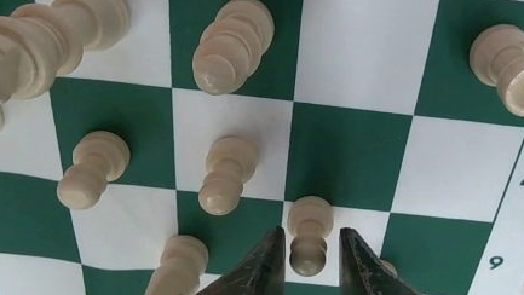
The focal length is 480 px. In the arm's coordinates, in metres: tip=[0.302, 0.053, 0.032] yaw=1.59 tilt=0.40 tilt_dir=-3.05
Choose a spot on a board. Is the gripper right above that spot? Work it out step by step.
Board: pixel (368, 115)
Where the gripper would land: (312, 238)
Offset right in the image ≈ 0.017 m
Offset up in the image ≈ 0.035 m
Image right, in the arm's axes = (cos(yaw), sin(yaw)) = (cos(1.59), sin(1.59)) = (-0.019, 1.000)
Image up, in the arm's axes = (-sin(yaw), cos(yaw)) = (-1.000, -0.019)
Move = offset right × image right + offset up × image up = 0.017 × (-0.019, 1.000) + 0.035 × (-1.000, -0.019) = (-0.035, 0.016) m
Target = tip + move = (0.302, 0.053) + (-0.035, 0.016) = (0.267, 0.069) m
Length of the move = √((-0.035)² + 0.016²) = 0.038 m
Lined up (within 0.02 m)? 0.038 ≥ 0.02, so no
